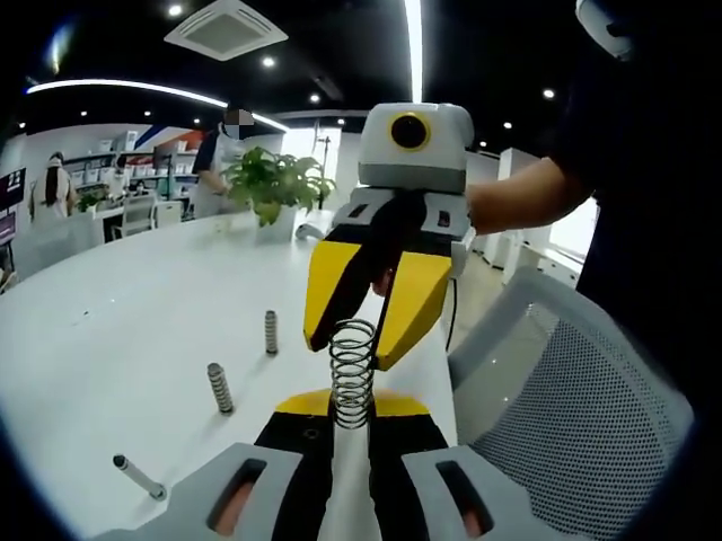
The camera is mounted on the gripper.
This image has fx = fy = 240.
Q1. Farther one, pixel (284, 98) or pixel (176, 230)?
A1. I think pixel (284, 98).

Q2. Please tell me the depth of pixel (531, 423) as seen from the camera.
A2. Close to 15.0 cm.

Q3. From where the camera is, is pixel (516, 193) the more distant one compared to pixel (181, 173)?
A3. Nope

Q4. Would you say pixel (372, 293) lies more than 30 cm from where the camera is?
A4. Yep

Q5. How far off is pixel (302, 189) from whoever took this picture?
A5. The depth is 76.4 cm.

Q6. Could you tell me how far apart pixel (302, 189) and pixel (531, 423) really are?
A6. My estimate is 83.6 cm.

